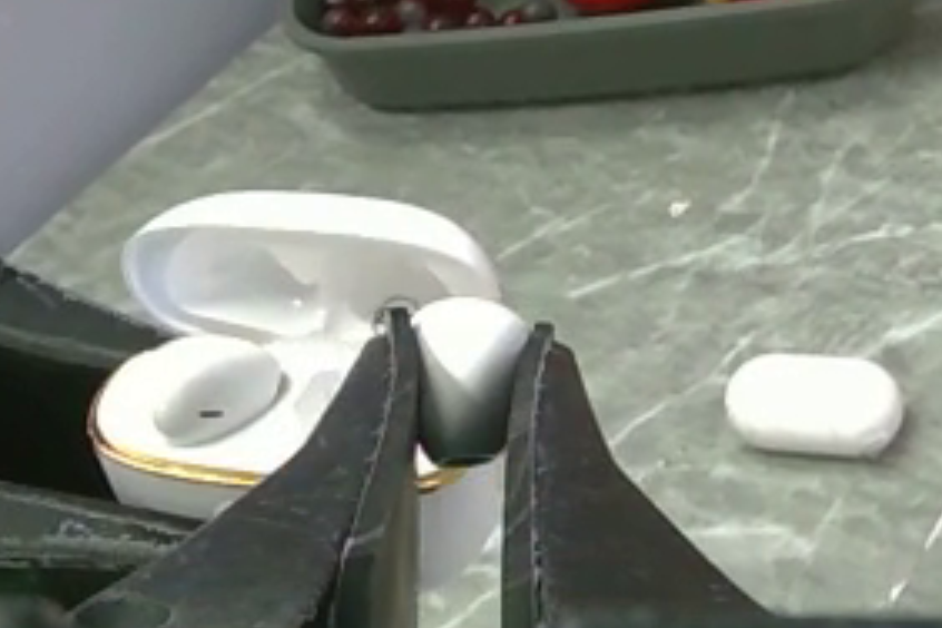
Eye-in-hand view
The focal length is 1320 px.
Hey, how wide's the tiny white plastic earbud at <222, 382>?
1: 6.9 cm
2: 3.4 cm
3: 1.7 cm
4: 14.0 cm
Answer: 3
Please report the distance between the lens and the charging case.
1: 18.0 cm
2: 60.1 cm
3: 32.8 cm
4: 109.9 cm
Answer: 1
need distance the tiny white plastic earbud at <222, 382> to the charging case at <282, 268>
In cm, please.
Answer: 1.8 cm.
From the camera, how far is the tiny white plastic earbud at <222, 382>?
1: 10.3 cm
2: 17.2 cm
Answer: 2
